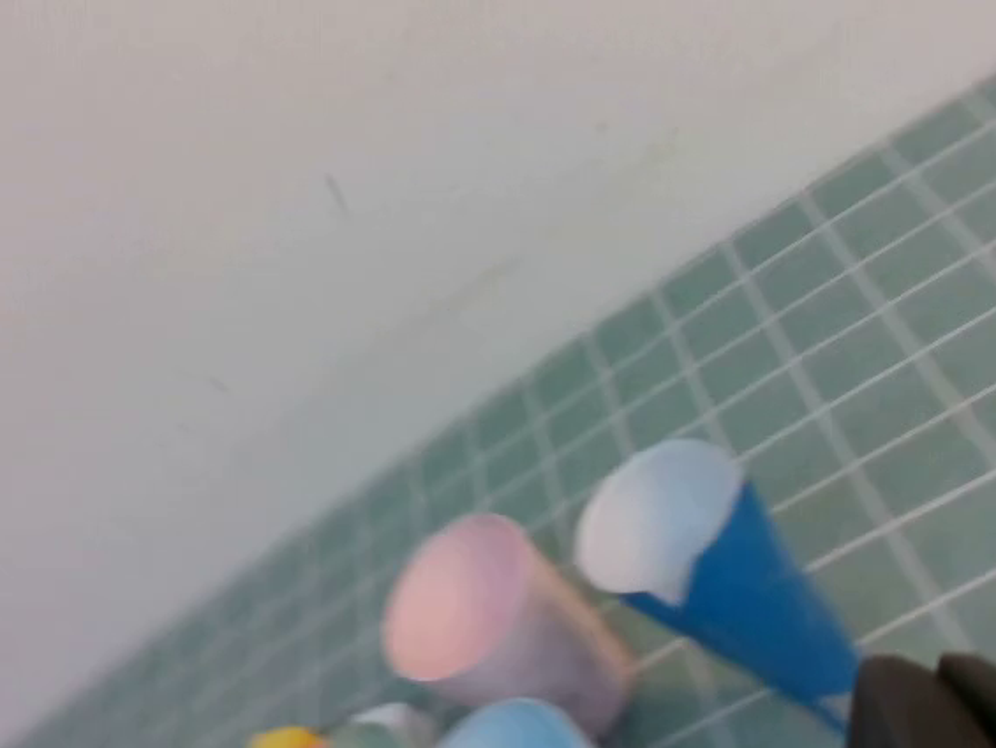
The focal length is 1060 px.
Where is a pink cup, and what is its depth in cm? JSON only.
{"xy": [503, 644], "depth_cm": 39.5}
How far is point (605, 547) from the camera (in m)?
0.322
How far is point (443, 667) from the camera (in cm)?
42.7
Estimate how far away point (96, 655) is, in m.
0.779
